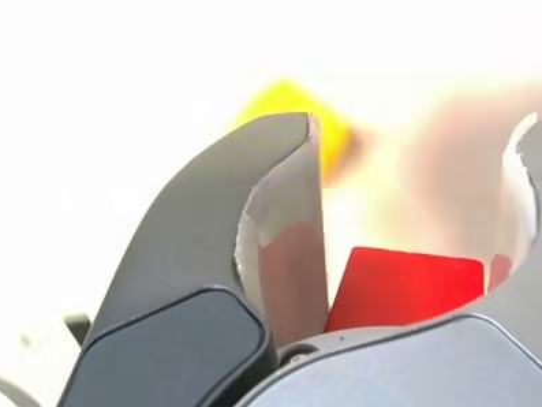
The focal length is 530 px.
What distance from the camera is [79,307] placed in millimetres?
336

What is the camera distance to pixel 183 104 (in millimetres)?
249

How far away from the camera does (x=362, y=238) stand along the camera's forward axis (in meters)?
0.25

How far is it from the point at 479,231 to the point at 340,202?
6.4 centimetres

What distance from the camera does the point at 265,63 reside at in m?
0.23

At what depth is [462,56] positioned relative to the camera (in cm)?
20.0

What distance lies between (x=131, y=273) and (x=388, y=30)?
160mm

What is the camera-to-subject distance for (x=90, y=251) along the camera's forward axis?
1.022ft

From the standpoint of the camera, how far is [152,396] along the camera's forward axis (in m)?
0.07

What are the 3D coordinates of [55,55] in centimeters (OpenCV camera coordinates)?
(-10.2, -7.1, 25.9)

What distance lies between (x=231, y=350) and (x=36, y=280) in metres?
0.30

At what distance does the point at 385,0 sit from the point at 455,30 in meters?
0.03

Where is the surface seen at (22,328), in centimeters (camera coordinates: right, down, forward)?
(-15.8, 7.9, 36.1)

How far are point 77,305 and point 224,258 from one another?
0.28 metres

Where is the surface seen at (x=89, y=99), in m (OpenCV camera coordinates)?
(-0.088, -0.051, 0.264)

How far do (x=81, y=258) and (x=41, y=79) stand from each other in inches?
4.08

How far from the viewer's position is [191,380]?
6.7cm

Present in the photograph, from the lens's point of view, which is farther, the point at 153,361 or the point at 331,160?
the point at 331,160

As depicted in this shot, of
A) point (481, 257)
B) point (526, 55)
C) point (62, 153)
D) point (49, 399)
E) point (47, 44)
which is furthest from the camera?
point (49, 399)

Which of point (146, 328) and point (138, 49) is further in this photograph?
point (138, 49)

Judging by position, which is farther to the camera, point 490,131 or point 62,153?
point 62,153

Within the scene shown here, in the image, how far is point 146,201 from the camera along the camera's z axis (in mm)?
283

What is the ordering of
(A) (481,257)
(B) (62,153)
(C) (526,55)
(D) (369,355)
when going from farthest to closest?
1. (B) (62,153)
2. (A) (481,257)
3. (C) (526,55)
4. (D) (369,355)
